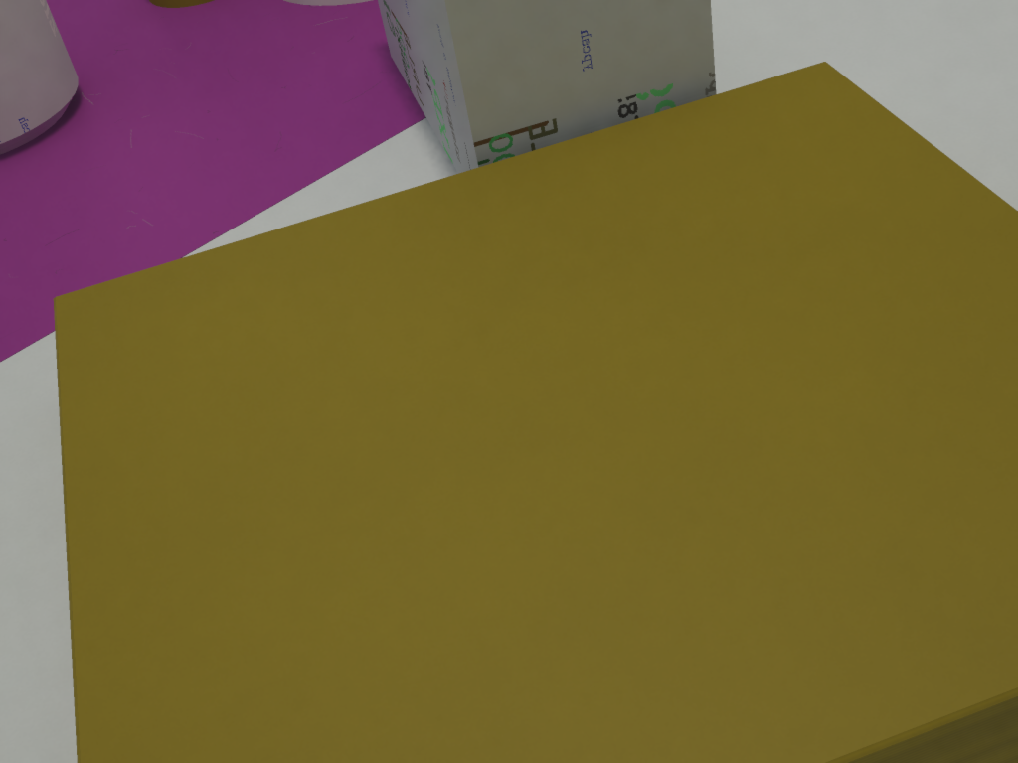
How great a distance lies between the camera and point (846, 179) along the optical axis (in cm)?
28.9

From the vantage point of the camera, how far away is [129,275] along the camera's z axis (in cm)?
30.7

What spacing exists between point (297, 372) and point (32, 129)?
0.210 metres

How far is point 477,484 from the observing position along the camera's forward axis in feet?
0.761

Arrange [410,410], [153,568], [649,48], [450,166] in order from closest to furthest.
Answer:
1. [153,568]
2. [410,410]
3. [649,48]
4. [450,166]

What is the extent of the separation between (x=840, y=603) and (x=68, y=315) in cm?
19.2

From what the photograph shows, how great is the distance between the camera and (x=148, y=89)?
0.445 meters

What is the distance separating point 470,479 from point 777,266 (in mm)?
84

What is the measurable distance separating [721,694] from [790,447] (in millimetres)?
54

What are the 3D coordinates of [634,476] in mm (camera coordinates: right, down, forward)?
(23, 17, 227)

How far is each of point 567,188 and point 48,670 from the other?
0.158 metres

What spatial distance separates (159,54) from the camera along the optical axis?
46.8 cm

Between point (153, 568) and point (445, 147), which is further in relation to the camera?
point (445, 147)

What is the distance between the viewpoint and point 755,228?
28.0cm

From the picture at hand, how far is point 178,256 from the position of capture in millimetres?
356

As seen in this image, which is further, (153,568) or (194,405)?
(194,405)

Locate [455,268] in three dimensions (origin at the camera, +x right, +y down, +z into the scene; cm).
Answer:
(-1.2, -2.6, 28.6)

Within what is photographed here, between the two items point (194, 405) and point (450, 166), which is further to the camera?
point (450, 166)

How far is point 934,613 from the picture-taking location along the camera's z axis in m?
0.194

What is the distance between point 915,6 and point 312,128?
19.6 centimetres

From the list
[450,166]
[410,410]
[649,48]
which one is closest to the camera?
[410,410]

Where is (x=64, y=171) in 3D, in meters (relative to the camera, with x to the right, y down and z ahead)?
(-0.144, -0.068, 0.408)

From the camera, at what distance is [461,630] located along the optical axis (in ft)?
0.677
